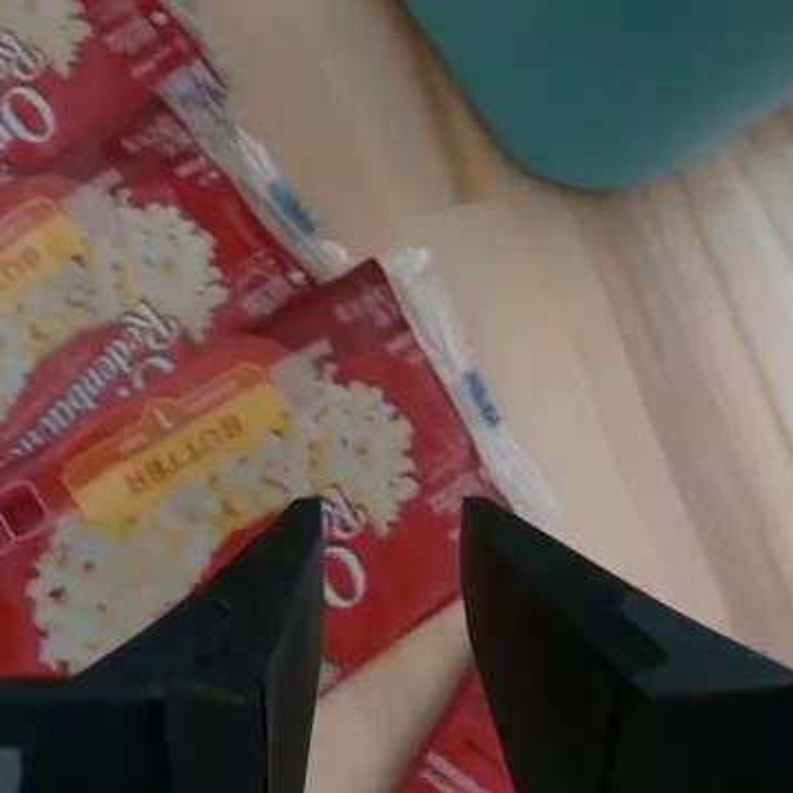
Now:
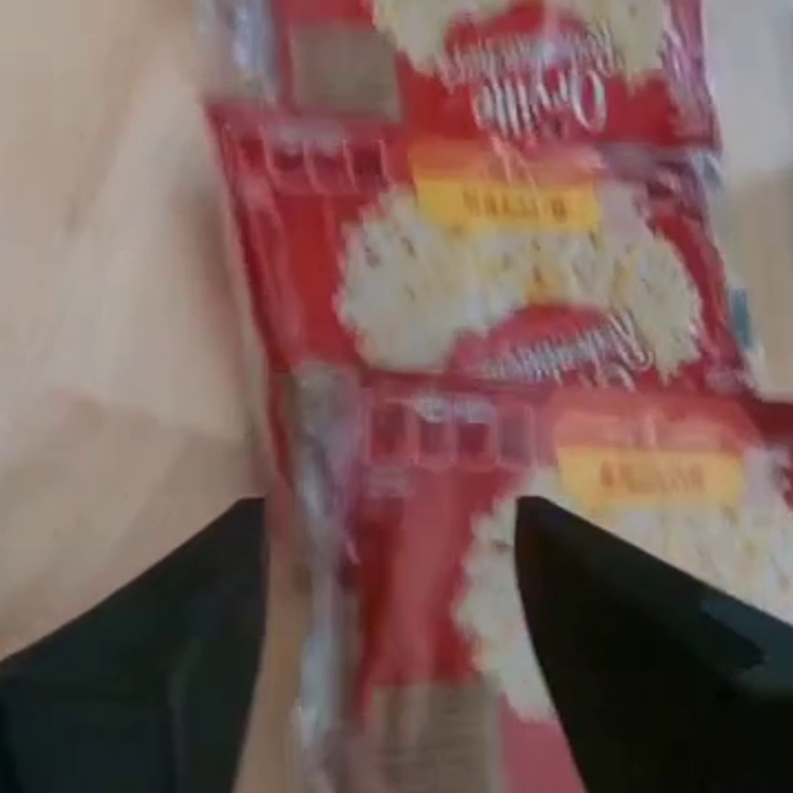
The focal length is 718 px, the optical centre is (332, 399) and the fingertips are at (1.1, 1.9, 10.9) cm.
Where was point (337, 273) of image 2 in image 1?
out of view
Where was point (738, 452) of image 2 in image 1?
[265, 377]
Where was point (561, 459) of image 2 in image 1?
[80, 499]
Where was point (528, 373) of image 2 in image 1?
[60, 421]
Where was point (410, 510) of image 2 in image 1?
out of view
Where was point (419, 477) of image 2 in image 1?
out of view
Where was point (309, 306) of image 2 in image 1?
out of view
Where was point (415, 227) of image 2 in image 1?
out of view
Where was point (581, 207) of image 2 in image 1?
[53, 239]
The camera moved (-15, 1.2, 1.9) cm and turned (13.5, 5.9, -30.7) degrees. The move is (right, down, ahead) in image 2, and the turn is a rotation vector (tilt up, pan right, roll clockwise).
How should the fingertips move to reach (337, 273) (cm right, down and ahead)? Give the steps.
In image 1: out of view, so can't triangulate
Depth by eye ≈ 15.6 cm
Right of the camera = (x - centre x) × depth / focal length = (337 - 332) × 15.6 / 718 = 0.1 cm
Down from the camera = (y - centre y) × depth / focal length = (273 - 399) × 15.6 / 718 = -2.7 cm
Offset = (right, down, depth) - fingertips = (0.1, -2.7, 15.6) - (1.1, 1.9, 10.9) = (-1.0, -4.6, 4.7) cm
Would the fingertips close on that exact spot? no
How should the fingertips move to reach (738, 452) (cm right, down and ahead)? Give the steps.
In image 1: (265, 377)
Lens distortion: small
With the camera's turn undone = (265, 377) rotated by (-13.5, -5.9, 30.7) degrees = (167, 489)
Parallax in x = 167 - 738 = -571 px
Pixels from centre = 167 - 332 = -165 px
Depth = (focal length × move right - pixels from centre × move ahead) / parallax = (718 × (-15) - (-165) × 1.9) / (-571) = (-10770 - (-313.5)) / (-571) = -10456.5 / (-571) = 18.3 cm
Right of the camera = (x - centre x) × depth / focal length = (738 - 332) × 18.3 / 718 = 10.3 cm
Down from the camera = (y - centre y) × depth / focal length = (452 - 399) × 18.3 / 718 = 1.4 cm
Offset = (right, down, depth) - fingertips = (10.3, 1.4, 18.3) - (1.1, 1.9, 10.9) = (9.2, -0.5, 7.4) cm
Would the fingertips close on that exact spot? no
